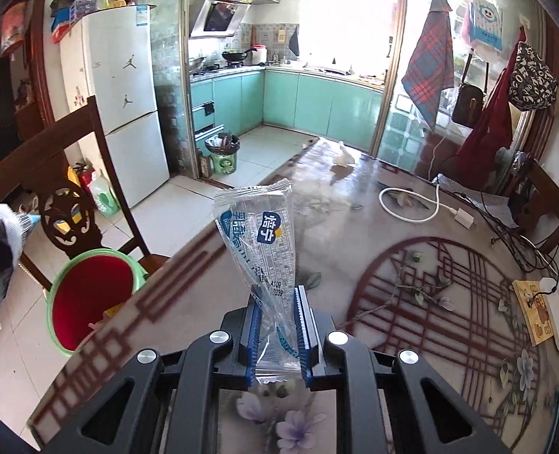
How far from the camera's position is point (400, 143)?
94.6 cm

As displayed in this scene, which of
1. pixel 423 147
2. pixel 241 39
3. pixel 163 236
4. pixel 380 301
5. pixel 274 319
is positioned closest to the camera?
pixel 274 319

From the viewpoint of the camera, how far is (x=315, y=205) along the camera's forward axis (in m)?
0.404

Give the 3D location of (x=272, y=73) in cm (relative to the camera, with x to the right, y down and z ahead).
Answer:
(-7.8, -176.2, 227.4)

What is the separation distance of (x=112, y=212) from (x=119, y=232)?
24.4cm

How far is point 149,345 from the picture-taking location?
209 millimetres

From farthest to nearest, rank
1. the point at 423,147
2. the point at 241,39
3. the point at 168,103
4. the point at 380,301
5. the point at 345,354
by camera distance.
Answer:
the point at 241,39 > the point at 168,103 > the point at 423,147 > the point at 380,301 > the point at 345,354

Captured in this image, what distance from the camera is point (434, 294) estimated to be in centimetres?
28.0

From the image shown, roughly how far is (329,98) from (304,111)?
340 millimetres

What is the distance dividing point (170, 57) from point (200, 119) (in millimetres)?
687

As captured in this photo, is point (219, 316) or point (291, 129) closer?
point (219, 316)

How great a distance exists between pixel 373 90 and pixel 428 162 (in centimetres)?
149.4

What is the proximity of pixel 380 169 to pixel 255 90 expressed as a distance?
230.9 cm

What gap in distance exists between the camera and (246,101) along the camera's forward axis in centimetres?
227.3

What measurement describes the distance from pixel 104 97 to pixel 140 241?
1033mm

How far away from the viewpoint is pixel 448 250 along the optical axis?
34.7 centimetres

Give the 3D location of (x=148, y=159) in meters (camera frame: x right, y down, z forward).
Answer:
(-0.957, -0.501, 1.487)

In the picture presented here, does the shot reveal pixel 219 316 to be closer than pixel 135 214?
Yes

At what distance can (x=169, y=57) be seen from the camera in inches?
46.51

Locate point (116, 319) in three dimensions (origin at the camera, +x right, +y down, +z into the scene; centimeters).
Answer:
(-20.3, 11.3, 22.4)

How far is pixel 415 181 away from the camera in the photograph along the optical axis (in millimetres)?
510

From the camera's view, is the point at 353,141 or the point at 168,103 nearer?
the point at 168,103

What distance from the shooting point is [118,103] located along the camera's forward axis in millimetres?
1050
